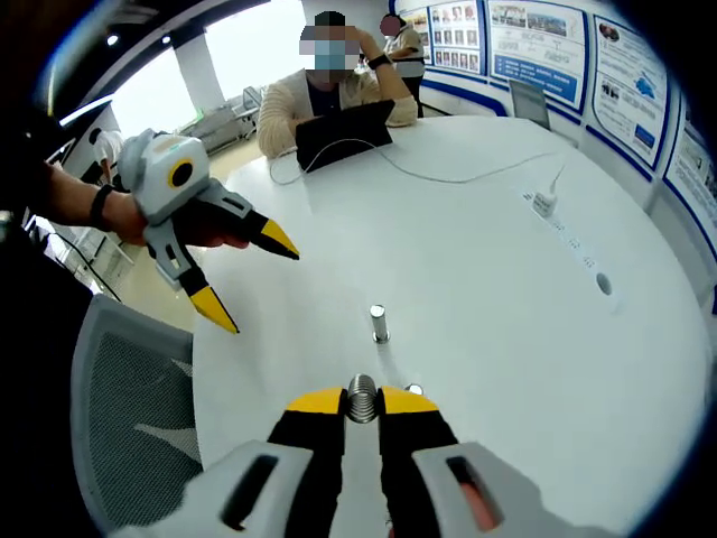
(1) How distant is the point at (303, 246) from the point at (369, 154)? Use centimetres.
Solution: Roughly 29.6 centimetres in a straight line.
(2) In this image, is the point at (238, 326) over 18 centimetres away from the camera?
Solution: Yes.
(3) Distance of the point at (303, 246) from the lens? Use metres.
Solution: Somewhere near 0.327 metres.
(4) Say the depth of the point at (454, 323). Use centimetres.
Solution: I'd estimate 23.2 centimetres.
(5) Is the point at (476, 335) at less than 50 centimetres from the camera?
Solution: Yes.
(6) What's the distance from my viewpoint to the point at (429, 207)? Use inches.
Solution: That's 13.5 inches.
